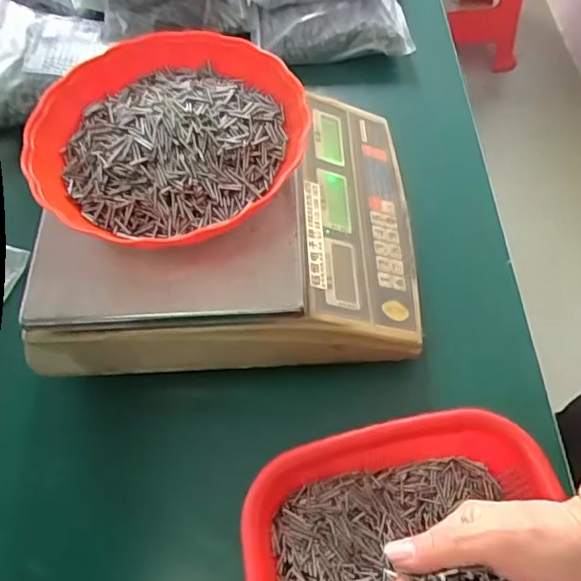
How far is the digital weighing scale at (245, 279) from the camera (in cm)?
50.0
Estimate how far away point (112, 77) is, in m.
0.433
